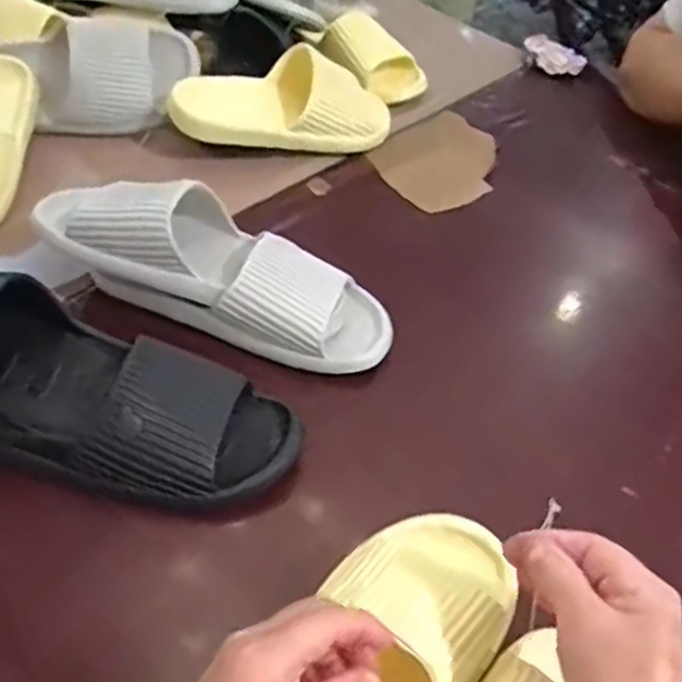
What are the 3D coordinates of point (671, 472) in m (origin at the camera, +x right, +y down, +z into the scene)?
(0.291, 0.116, 0.641)

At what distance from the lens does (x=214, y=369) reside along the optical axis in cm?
52.4

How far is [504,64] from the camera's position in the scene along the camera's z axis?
106.7cm

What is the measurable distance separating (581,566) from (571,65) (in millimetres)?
860

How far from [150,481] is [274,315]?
17.0cm

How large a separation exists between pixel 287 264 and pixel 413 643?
0.329 m

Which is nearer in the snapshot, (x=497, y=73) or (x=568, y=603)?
(x=568, y=603)

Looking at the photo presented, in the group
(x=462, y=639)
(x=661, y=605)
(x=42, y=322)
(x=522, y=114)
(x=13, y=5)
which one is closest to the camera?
(x=661, y=605)

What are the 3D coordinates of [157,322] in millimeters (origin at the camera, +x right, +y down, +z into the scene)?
(-163, -16, 636)

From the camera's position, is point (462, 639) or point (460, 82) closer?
point (462, 639)

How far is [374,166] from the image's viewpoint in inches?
32.75

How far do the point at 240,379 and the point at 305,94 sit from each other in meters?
0.406

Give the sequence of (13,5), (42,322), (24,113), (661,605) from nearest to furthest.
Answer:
(661,605) → (42,322) → (24,113) → (13,5)

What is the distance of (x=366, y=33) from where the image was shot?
3.021ft

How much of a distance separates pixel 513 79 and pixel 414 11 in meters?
0.182

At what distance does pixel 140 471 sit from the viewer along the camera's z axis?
19.74 inches

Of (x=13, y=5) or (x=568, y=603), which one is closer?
(x=568, y=603)

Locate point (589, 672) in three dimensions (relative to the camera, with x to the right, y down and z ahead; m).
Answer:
(0.115, 0.154, 0.334)

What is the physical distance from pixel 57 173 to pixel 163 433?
15.02 inches

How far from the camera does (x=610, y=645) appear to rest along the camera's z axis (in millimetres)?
334

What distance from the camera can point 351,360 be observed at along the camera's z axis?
1.993 feet

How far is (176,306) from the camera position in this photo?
2.013 ft

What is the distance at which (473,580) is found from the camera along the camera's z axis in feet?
1.480
